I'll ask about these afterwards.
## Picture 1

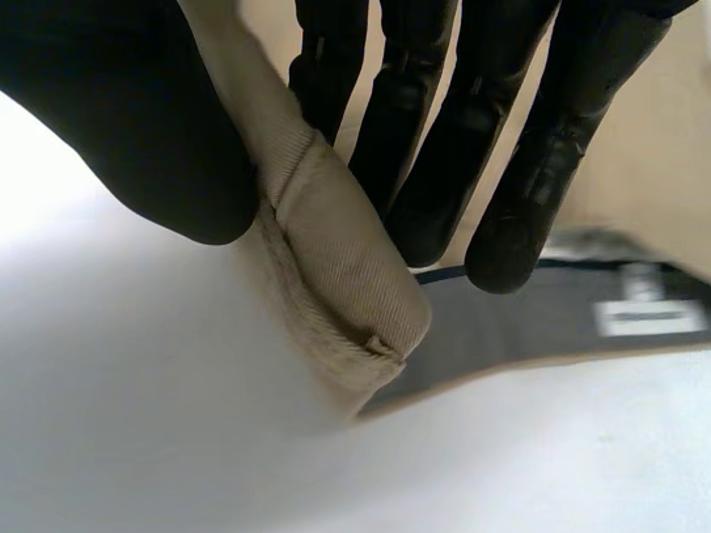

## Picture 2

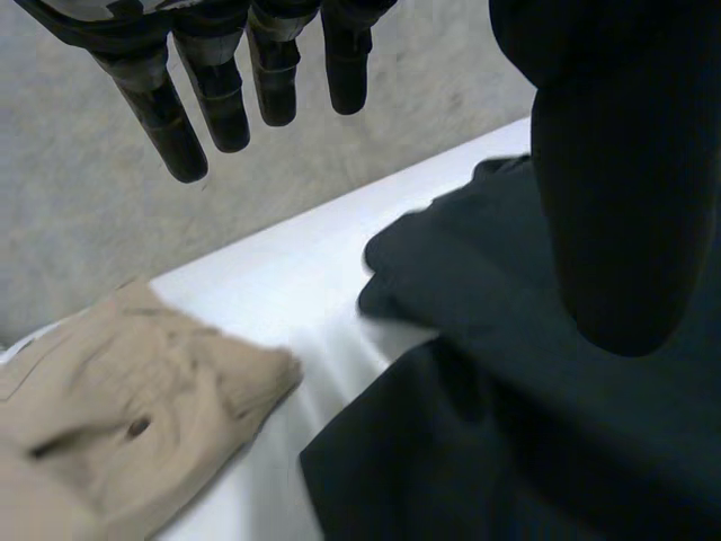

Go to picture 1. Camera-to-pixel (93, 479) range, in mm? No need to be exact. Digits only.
164
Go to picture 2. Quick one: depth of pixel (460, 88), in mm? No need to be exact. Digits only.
737
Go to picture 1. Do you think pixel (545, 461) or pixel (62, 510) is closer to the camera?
pixel (62, 510)
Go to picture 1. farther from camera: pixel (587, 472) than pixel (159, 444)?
yes
